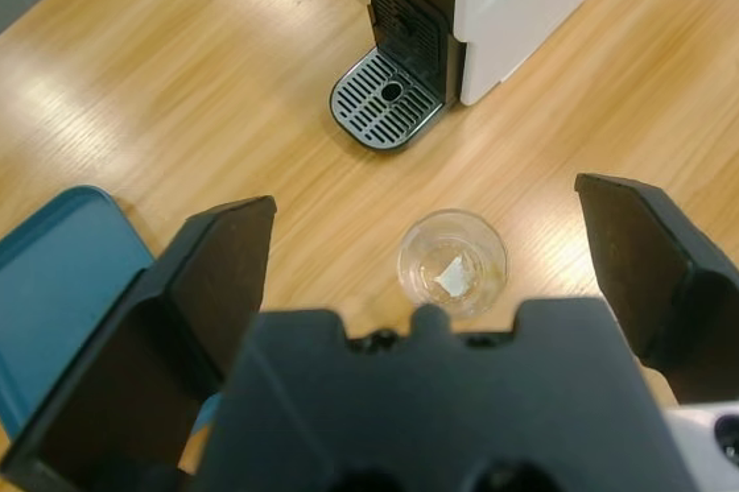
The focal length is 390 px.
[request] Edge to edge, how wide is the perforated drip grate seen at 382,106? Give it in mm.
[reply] Roughly 83 mm.
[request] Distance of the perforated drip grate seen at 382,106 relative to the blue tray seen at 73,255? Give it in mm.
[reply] My estimate is 298 mm.
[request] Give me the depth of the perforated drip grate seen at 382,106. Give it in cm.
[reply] Maybe 34.0 cm.
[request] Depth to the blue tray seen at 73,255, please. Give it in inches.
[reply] 13.2 in or so.
